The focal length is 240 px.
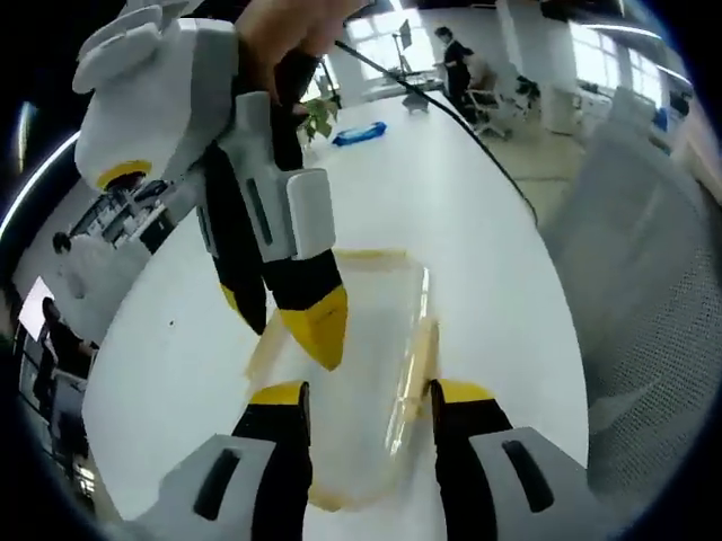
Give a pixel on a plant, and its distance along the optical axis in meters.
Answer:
[322,114], 0.638 meters

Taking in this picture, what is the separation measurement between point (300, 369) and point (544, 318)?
0.24m

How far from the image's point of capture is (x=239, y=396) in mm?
206

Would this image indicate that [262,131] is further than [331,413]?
No

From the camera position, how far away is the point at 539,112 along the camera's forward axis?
2358mm

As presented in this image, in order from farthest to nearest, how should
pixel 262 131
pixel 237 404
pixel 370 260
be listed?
pixel 370 260
pixel 237 404
pixel 262 131

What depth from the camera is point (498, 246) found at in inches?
9.87

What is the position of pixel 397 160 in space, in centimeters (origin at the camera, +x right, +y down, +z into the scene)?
(6.5, -24.4, 48.9)

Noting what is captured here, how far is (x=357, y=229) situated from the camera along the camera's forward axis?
1.129 feet

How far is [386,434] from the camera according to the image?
15.4 cm

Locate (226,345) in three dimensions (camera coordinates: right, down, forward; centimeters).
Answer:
(-18.4, 9.7, 26.0)

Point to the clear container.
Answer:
[361,383]

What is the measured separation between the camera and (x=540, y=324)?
0.571 ft

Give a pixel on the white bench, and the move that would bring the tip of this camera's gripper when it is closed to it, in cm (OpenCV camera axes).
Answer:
(474,213), offset (14.9, -12.9, 17.7)

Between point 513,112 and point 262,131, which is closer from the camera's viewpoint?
point 262,131

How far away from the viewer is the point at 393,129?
707 millimetres

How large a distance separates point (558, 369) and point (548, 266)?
0.389ft

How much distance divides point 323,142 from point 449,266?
0.79 m

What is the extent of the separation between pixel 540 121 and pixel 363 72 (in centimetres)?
312.8

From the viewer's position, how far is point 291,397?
0.09m
